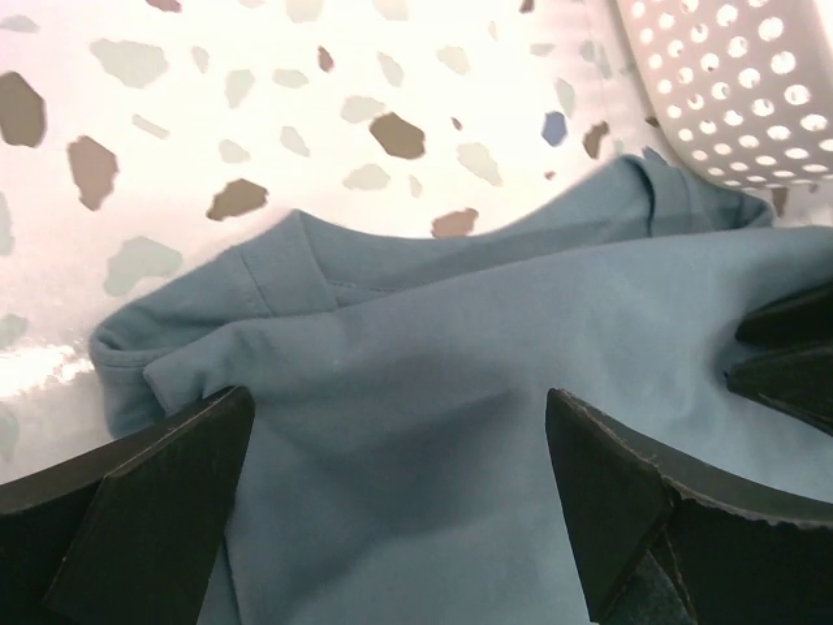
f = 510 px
Operator: In the direction the gripper is pointing, how far off is the blue-grey t-shirt located at (397,361)?
Robot: Measured along the approach axis, the fingertips are short of the blue-grey t-shirt located at (397,361) by 1.4 cm.
